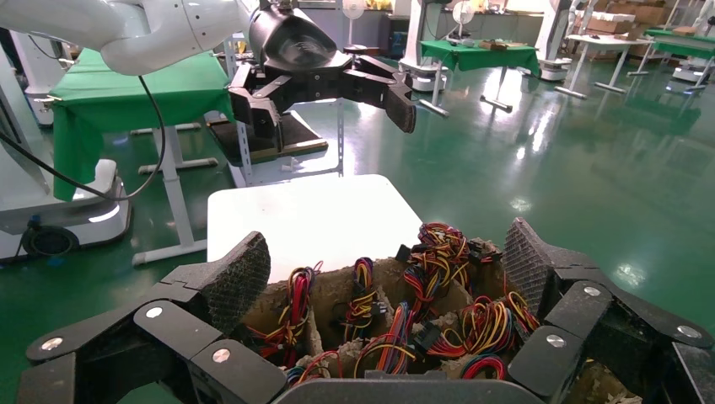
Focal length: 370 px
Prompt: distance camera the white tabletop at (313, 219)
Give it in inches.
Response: 40.5 in

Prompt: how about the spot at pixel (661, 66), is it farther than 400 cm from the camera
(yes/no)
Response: Yes

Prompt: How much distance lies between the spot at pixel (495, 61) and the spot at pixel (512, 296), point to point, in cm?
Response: 373.3 cm

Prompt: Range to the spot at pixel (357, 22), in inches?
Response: 226.3 in

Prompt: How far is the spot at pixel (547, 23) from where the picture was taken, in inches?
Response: 209.1 in

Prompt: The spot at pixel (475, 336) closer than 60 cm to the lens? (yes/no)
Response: Yes

